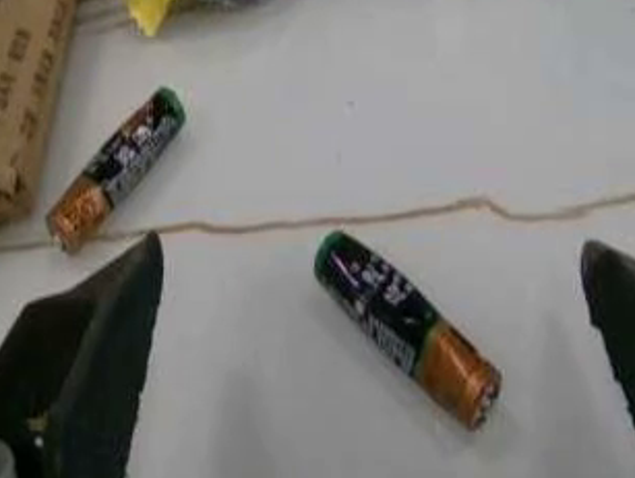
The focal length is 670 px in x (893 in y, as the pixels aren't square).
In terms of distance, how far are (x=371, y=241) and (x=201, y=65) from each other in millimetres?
77

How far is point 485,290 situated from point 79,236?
9.5cm

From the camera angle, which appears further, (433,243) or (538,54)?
(538,54)

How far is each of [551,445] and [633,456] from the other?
13 millimetres

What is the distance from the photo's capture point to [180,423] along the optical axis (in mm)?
132

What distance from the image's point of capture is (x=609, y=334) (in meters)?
0.121

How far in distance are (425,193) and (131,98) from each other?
0.300 feet

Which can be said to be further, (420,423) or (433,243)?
(433,243)

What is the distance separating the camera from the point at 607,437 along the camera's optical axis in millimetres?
117

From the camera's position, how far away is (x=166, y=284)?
15.4 cm

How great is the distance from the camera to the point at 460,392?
0.119m

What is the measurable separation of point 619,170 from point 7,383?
12.7 cm

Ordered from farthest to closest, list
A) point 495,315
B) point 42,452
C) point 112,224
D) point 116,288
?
point 112,224, point 495,315, point 116,288, point 42,452

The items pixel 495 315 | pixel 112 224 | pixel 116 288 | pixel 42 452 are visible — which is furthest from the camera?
pixel 112 224

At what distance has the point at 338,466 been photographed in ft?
0.399

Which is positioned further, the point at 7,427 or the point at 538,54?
the point at 538,54

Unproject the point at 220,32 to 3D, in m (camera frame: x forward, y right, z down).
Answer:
(0.207, -0.030, -0.047)

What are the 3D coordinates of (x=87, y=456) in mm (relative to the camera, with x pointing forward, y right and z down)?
(91, -32, 22)

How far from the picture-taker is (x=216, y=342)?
142 mm

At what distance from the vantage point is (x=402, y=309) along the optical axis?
0.421 ft

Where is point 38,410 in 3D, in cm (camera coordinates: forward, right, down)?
(8.4, -3.6, 1.7)

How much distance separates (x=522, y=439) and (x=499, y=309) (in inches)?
0.90

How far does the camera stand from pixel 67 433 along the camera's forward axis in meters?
0.084
